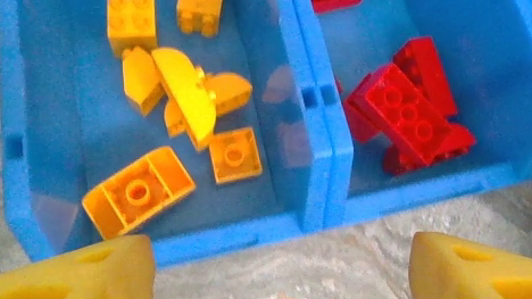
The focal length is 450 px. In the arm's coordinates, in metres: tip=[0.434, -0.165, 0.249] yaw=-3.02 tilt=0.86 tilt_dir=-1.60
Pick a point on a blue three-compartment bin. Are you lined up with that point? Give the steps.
Blue three-compartment bin: pixel (291, 63)
Spot straight below the gripper: (222, 272)
Error right in the picture ≈ 0.027 m
Error up in the picture ≈ 0.102 m
Picture right, in the arm's axes = (cos(yaw), sin(yaw)) = (cos(-3.02), sin(-3.02)) = (-0.993, -0.121)
Picture up, in the arm's axes = (-sin(yaw), cos(yaw)) = (0.121, -0.993)
Move = error right · picture right + error up · picture up = 0.027 · (-0.993, -0.121) + 0.102 · (0.121, -0.993) = (-0.014, -0.105) m
Goal = tip + move = (0.434, -0.165) + (-0.014, -0.105) = (0.420, -0.270) m
Distance to move = √((-0.014)² + (-0.105)²) = 0.106 m
Lined up (within 0.02 m)? 0.106 ≥ 0.02, so no
